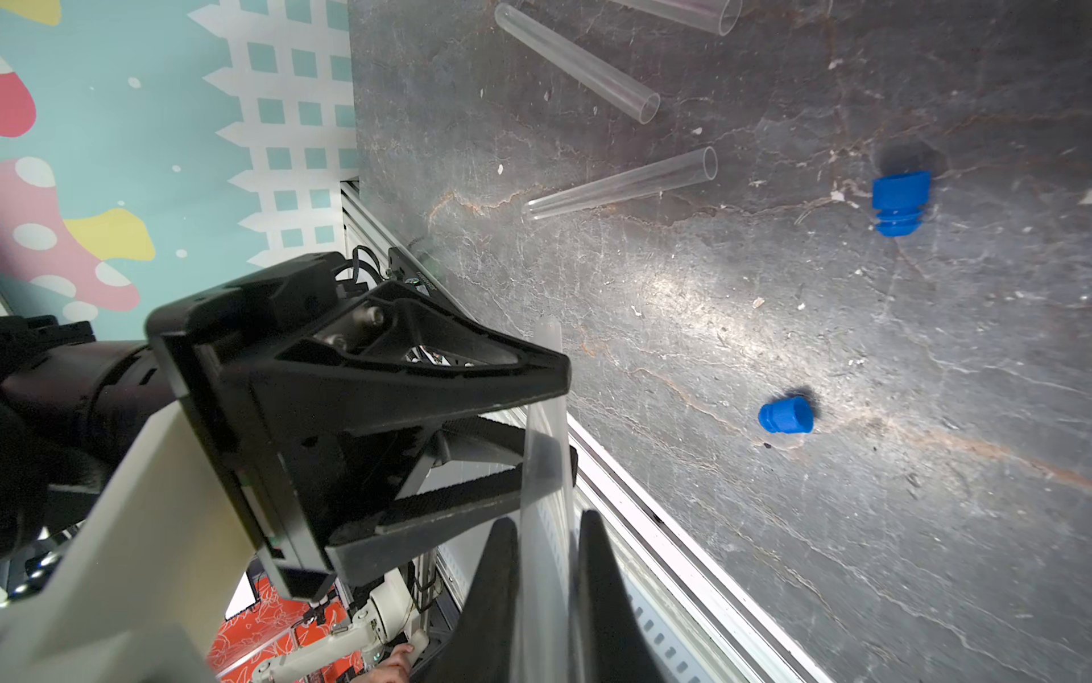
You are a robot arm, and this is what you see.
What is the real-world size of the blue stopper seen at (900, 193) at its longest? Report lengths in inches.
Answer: 0.8 inches
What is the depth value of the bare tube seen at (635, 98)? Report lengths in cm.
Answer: 21.5 centimetres
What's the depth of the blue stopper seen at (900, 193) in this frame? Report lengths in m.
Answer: 0.139 metres
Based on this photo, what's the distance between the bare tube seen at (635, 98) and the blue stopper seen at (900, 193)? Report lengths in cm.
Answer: 13.2 centimetres
